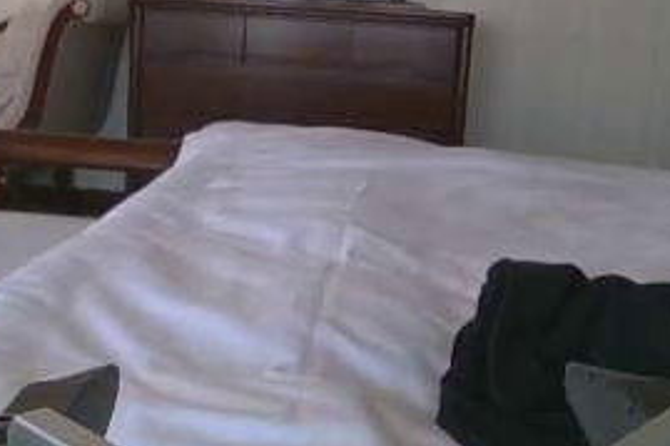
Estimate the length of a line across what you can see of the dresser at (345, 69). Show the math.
Real size ≈ 112.3 cm
Opposite edges: (129, 64), (468, 72)
Apparent size = √((468 - 129)² + (72 - 64)²) = 339 px
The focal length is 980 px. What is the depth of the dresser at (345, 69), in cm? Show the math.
Depth = focal length × real size / apparent size = 980 × 112.3 / 339 = 324.6 cm
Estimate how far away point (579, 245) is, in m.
1.03
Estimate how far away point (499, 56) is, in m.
3.64
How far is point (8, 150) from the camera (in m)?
1.87
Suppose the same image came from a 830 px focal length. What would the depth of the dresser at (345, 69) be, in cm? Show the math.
Depth = focal length × real size / apparent size = 830 × 112.3 / 339 = 275.0 cm
